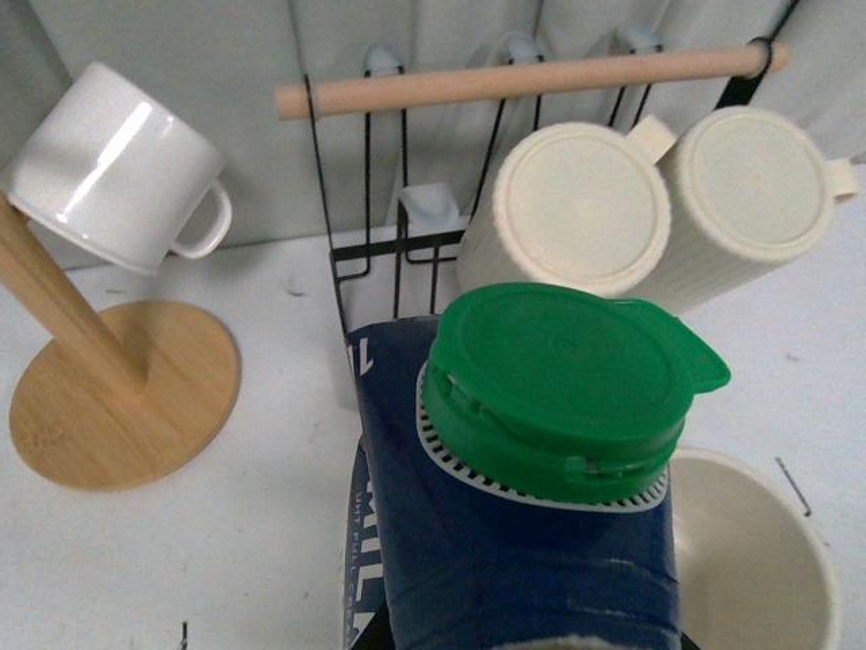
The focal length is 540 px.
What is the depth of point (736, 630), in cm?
24.6
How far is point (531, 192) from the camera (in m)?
0.214
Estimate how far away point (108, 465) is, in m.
0.290
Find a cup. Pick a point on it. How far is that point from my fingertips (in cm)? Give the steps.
Where the fingertips would meet: pixel (480, 447), depth ≈ 10.2 cm
Cup: pixel (112, 172), depth ≈ 21.8 cm
Forward = object depth - fingertip depth = 21.8 - 10.2 = 11.6 cm
Right of the fingertips ≈ -13.9 cm
Down from the fingertips ≈ -8.7 cm
Straight-line distance = sqrt(forward^2 + right^2 + down^2) = sqrt(11.6^2 + (-13.9)^2 + (-8.7)^2) = 20.1 cm
